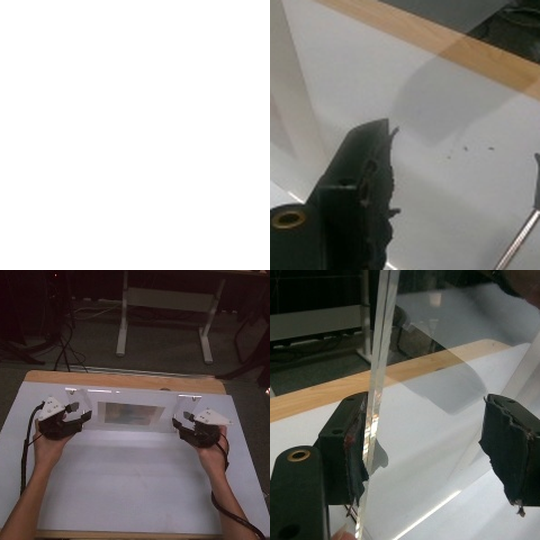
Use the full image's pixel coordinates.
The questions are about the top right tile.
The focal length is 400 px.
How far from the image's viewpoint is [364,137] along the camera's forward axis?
9.1 centimetres

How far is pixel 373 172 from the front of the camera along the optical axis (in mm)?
83

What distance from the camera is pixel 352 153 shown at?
8.4 cm

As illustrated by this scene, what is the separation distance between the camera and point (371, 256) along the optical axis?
0.08 m

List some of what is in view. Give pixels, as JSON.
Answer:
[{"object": "clear panel", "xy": [498, 143]}]

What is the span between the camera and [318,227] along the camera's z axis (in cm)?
6.8

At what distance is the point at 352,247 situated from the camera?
75 mm

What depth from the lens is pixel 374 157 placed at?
8.6 centimetres
